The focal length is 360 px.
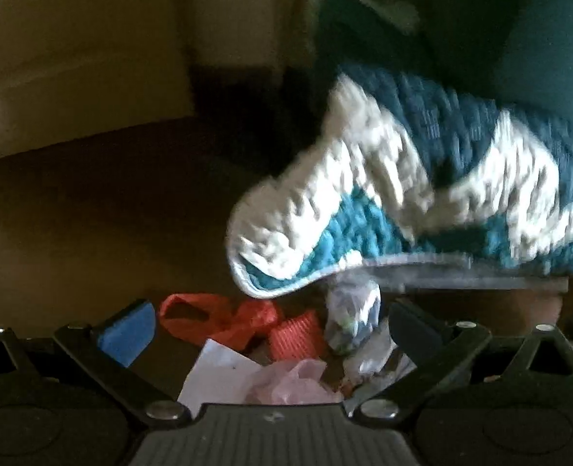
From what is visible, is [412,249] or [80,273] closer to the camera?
[412,249]

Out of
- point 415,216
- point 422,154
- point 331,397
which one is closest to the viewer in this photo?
point 422,154

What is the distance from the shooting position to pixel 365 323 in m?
0.500

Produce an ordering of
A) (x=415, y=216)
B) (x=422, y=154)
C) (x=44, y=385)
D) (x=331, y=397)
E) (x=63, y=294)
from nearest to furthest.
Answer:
(x=44, y=385), (x=422, y=154), (x=415, y=216), (x=331, y=397), (x=63, y=294)

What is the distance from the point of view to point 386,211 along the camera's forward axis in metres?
0.335

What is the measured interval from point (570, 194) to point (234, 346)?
17.79 inches

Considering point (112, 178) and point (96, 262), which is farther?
point (112, 178)

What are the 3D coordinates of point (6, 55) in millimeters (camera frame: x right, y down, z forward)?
(-582, -362, 522)

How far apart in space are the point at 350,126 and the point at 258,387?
0.336 metres

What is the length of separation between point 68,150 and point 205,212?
15.81 inches

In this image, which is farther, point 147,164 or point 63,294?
point 147,164

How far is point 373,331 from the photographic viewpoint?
1.713 ft

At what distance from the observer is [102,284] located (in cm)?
57.1

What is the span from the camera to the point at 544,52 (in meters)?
0.216

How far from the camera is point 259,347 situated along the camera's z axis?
0.502m

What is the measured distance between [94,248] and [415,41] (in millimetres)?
606

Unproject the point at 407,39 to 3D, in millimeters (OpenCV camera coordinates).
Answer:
(125, -193, 317)

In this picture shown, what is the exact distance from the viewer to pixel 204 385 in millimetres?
457

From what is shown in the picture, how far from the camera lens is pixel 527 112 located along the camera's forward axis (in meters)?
0.270

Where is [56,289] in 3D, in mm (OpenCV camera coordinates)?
(-414, 108, 562)

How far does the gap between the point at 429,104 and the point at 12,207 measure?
818mm

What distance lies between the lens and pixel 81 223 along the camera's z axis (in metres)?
0.629

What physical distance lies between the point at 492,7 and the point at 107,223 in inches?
26.55
